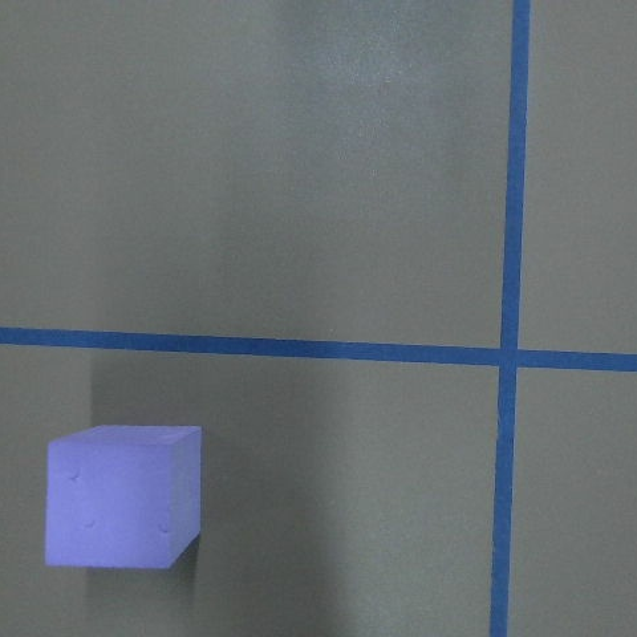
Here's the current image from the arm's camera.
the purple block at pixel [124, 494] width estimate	0.082 m
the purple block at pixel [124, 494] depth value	0.295 m
